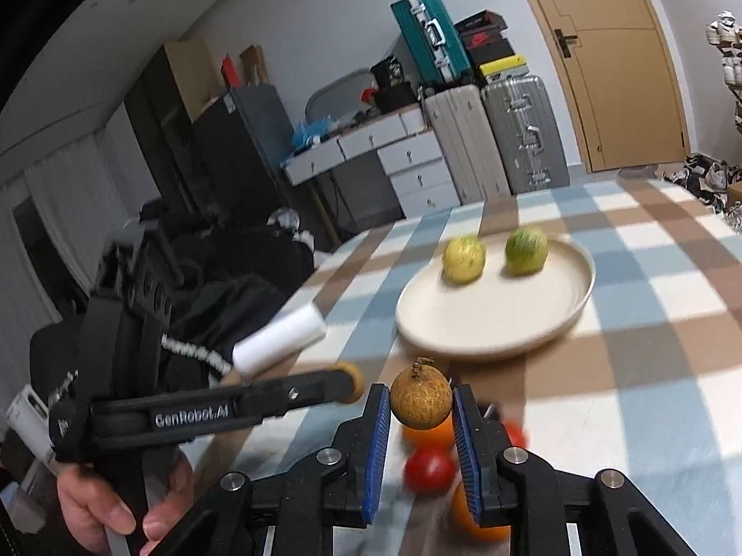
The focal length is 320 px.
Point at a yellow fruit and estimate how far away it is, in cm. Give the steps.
Pixel: (420, 391)
Edges: (401, 372), (440, 423)
Size in the image = √((440 - 401)² + (423 - 372)²) = 64 px
Actual size ≈ 2.5 cm
Distance = focal length · actual size / size in the image = 320 · 2.5 / 64 = 12.5 cm
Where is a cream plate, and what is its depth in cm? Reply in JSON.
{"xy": [502, 315], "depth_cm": 29.1}
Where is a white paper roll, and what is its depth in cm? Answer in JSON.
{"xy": [292, 331], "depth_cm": 36.4}
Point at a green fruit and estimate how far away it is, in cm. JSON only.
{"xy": [528, 242], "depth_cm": 30.6}
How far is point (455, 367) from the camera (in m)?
0.26
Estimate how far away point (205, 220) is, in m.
0.79
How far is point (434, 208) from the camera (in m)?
1.85
